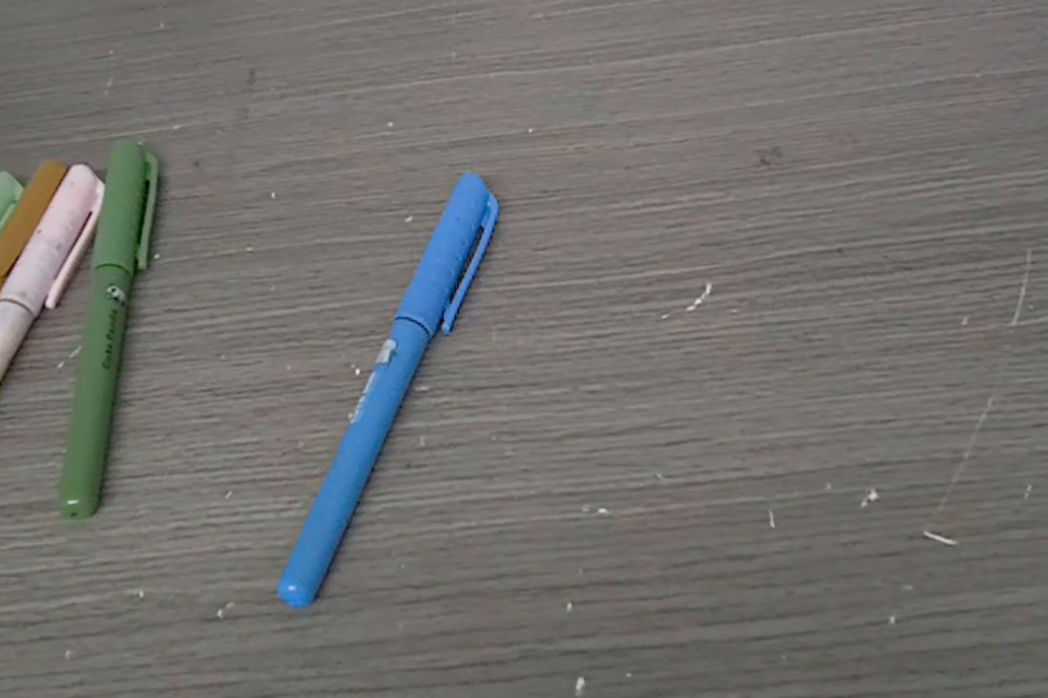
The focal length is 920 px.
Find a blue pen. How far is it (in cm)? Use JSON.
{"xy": [389, 392], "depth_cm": 26.7}
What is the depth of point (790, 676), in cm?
21.7
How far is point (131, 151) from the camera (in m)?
0.34
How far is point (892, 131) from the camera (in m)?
0.32
